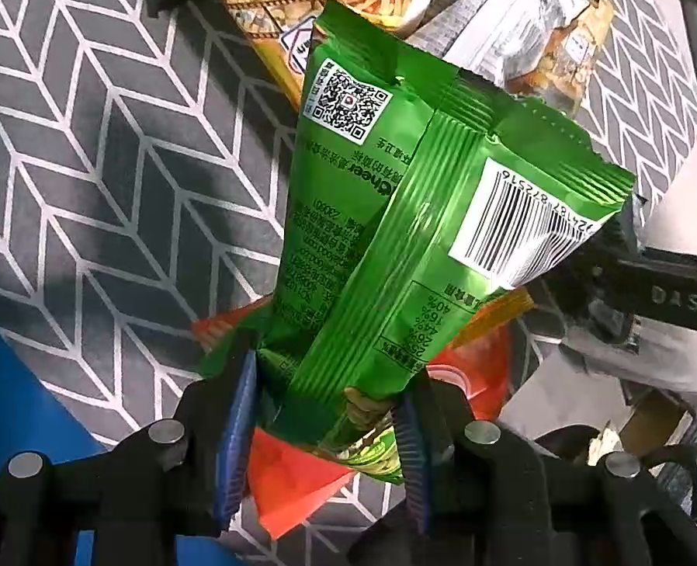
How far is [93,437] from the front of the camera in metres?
0.19

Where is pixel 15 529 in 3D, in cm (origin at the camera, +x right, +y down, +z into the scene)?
(-5.0, 4.1, 5.4)

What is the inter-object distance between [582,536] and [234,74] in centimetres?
21.5

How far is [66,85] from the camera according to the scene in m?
0.17

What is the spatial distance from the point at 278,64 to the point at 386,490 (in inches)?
8.59

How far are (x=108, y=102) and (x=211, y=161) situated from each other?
0.184 feet

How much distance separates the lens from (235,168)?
8.07 inches

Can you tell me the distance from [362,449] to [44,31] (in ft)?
0.72

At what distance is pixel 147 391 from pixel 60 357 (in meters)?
0.04

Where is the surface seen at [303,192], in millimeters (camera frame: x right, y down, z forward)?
(-9, -18, 91)

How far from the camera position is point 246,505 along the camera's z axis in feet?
0.72

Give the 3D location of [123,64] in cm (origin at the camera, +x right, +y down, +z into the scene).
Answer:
(-10.2, -9.7, 18.2)

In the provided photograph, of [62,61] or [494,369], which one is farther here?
[494,369]

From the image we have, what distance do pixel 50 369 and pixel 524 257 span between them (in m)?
0.20

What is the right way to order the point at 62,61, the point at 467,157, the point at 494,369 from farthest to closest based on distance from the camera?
the point at 494,369 → the point at 62,61 → the point at 467,157

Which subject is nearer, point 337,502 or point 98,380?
point 98,380

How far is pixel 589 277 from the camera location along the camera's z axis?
0.20m

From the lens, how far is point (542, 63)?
226 millimetres

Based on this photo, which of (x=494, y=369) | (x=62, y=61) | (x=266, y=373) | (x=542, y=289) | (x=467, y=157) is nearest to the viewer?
(x=467, y=157)

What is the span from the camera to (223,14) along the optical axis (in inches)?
7.69

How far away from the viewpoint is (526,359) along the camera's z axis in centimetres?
27.2

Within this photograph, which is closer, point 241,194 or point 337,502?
point 241,194

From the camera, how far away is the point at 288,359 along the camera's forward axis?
0.11 metres
